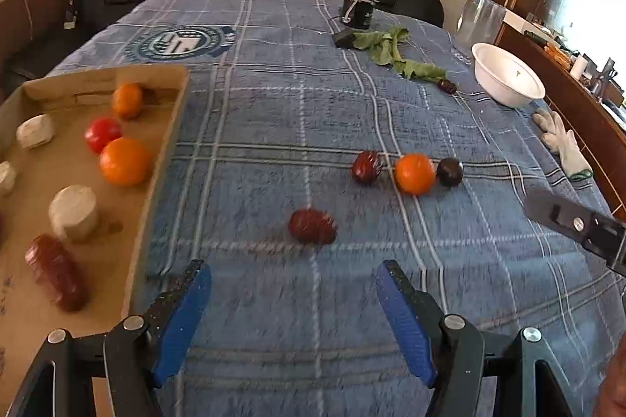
Input: How wide should I open the fingers to get around the dark red date? In m, please.
Output: 0.022
Input: Is the red tomato or the dark plum the nearer one?
Output: red tomato
Input: Measure the straight-line distance from the cardboard tray at (158, 173) to the dark red date at (366, 167). In m, please.
Output: 0.140
Input: Need the farther of the dark red date and the bench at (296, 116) from the camera.
Output: bench
Input: Checking: how far is the cardboard tray from my camera right now? In m, please.
Output: 0.148
